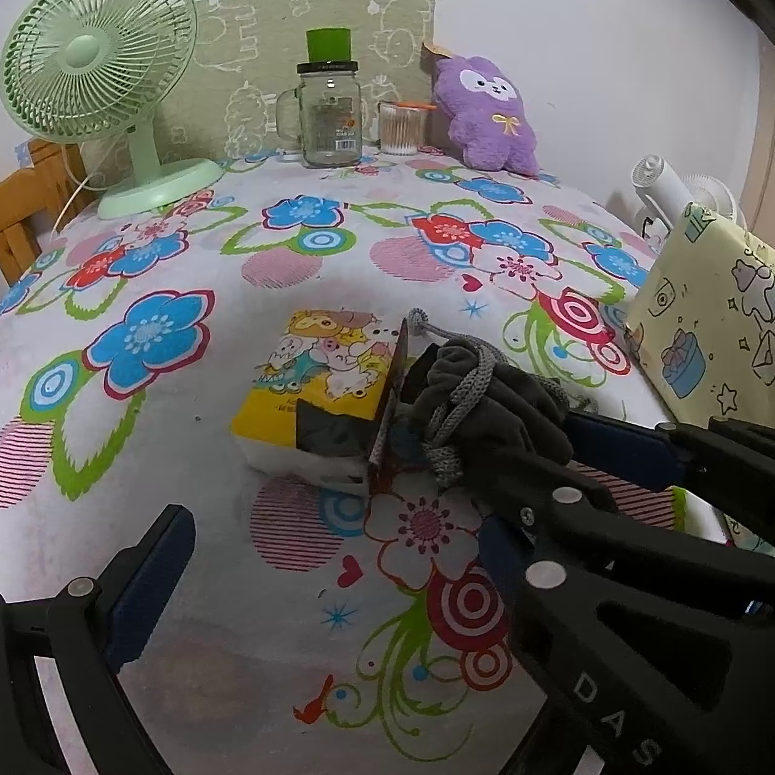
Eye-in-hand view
the yellow cartoon-printed tissue pack @ (315,411) distance from lens: 0.124 meters
the yellow cartoon-printed tissue pack @ (315,411) width (real): 0.050 meters
the purple plush toy camera range: 0.366 meters
